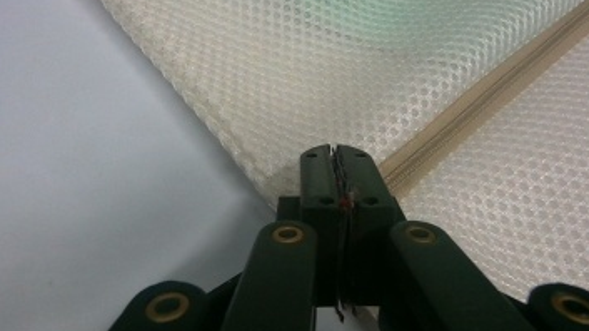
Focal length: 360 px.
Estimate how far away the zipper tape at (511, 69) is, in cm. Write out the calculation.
Actual size ≈ 1.3 cm
Edge pixels: (505, 60), (526, 84)
Apparent size = √((526 − 505)² + (84 − 60)²) = 32 px
Distance from the camera = focal length × actual size / apparent size = 360 × 1.3 / 32 = 14.6 cm
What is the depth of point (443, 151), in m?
0.112
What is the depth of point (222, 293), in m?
0.063
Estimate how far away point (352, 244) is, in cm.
7.5
